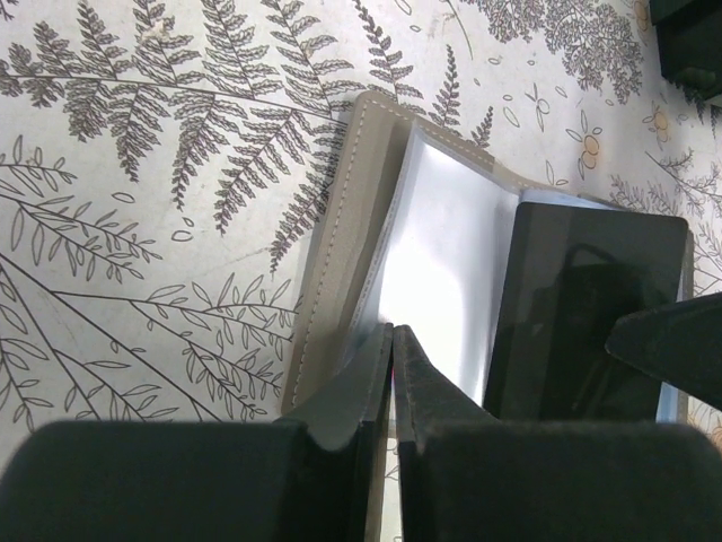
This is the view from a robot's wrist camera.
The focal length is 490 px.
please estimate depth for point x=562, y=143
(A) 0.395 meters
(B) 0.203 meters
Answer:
(B)
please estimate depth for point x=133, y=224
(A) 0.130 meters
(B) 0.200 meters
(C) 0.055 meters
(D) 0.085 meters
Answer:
(A)
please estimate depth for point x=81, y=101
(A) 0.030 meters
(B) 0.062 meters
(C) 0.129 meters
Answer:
(C)
